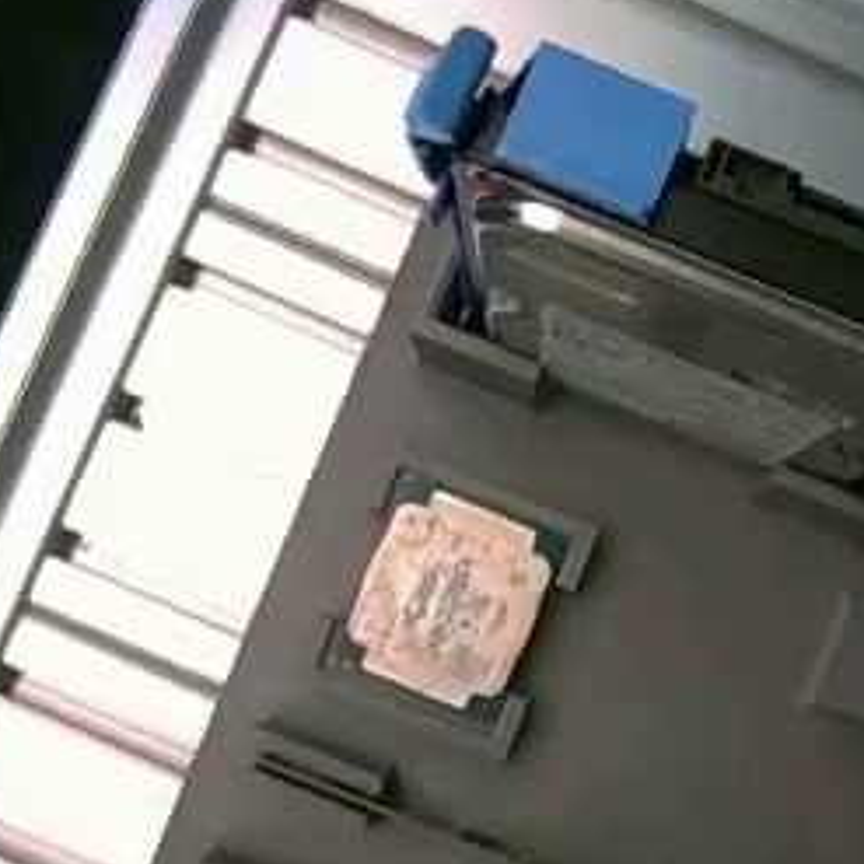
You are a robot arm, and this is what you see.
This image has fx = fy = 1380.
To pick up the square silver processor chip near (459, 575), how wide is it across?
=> 4.4 centimetres
